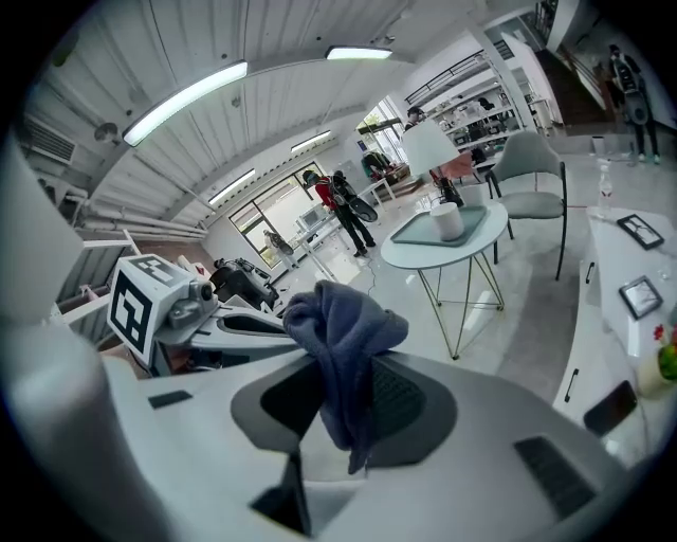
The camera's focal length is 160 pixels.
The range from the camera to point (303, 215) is 2.2 m.
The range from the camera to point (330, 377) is 0.1 m.
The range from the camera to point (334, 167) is 4.6 m.
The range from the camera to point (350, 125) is 3.8 m.
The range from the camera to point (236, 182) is 2.8 m.
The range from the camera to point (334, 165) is 4.7 m.
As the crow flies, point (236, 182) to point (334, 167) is 3.1 m.
